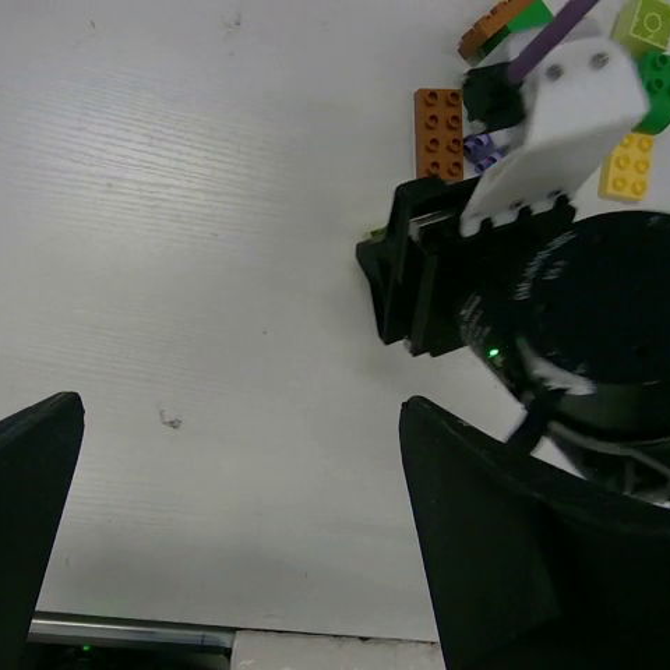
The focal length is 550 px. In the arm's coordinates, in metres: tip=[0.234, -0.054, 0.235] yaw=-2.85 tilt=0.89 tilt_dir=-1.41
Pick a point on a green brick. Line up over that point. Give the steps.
Green brick: at (663, 73)
Spot straight below the gripper: (198, 368)
Offset right in the picture ≈ 0.318 m
Offset up in the picture ≈ 0.205 m
Picture right, in the arm's axes = (cos(yaw), sin(yaw)) = (cos(-2.85), sin(-2.85)) = (-0.958, -0.287)
Picture up, in the arm's axes = (-sin(yaw), cos(yaw)) = (0.287, -0.958)
Move = offset right × picture right + offset up × picture up = 0.318 × (-0.958, -0.287) + 0.205 × (0.287, -0.958) = (-0.246, -0.288) m
Goal = tip + move = (0.234, -0.054) + (-0.246, -0.288) = (-0.012, -0.342) m
Distance to move = √((-0.246)² + (-0.288)²) = 0.379 m
Lined up before moving (within 0.02 m)? 0.379 ≥ 0.02, so no
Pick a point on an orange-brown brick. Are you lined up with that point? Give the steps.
Orange-brown brick: at (437, 105)
Spot straight below the gripper: (198, 368)
Offset right in the picture ≈ 0.163 m
Offset up in the picture ≈ 0.182 m
Picture right, in the arm's axes = (cos(yaw), sin(yaw)) = (cos(-2.85), sin(-2.85)) = (-0.958, -0.287)
Picture up, in the arm's axes = (-sin(yaw), cos(yaw)) = (0.287, -0.958)
Move = offset right × picture right + offset up × picture up = 0.163 × (-0.958, -0.287) + 0.182 × (0.287, -0.958) = (-0.104, -0.221) m
Goal = tip + move = (0.234, -0.054) + (-0.104, -0.221) = (0.130, -0.275) m
Distance to move = √((-0.104)² + (-0.221)²) = 0.244 m
Lined up (within 0.02 m)? 0.244 ≥ 0.02, so no
